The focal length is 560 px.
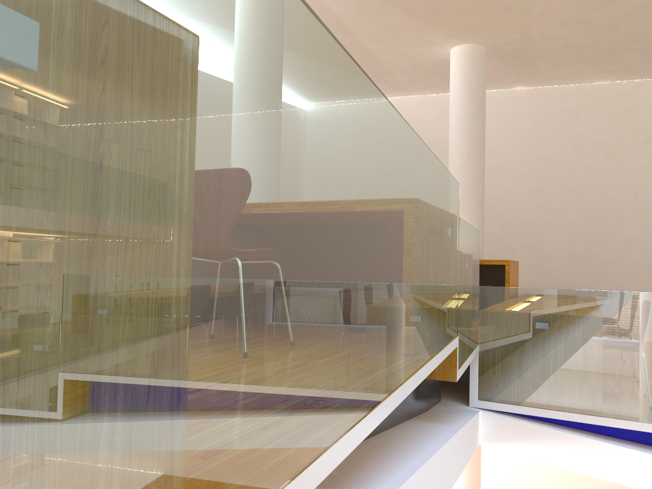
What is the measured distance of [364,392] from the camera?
1265 mm

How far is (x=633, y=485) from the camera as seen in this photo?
3.31 meters

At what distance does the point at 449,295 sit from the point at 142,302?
2.14 m

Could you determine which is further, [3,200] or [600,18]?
[600,18]

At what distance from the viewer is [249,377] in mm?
747

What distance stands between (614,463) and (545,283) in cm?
473

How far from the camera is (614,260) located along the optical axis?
24.6 feet

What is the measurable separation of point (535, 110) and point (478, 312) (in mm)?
5147

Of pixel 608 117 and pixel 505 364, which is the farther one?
pixel 608 117

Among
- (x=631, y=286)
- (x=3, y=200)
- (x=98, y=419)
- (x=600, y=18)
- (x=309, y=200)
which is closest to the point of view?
(x=3, y=200)

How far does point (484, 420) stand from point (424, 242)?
2.26 m

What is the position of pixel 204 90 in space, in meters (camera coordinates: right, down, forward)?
(-0.14, -0.17, 0.64)

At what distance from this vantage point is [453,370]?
2.79 metres

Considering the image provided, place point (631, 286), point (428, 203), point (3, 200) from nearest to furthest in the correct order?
1. point (3, 200)
2. point (428, 203)
3. point (631, 286)

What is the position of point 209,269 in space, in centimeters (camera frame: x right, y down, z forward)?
(-14, 3, 65)

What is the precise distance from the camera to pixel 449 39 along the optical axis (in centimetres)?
657

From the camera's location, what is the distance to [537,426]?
3581mm

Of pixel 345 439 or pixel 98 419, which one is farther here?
pixel 345 439

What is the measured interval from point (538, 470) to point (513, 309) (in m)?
5.13

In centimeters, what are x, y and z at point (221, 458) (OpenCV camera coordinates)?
(-13, 26, 68)

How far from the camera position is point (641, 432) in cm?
345

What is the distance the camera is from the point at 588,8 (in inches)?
226

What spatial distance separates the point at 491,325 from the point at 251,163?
3342mm
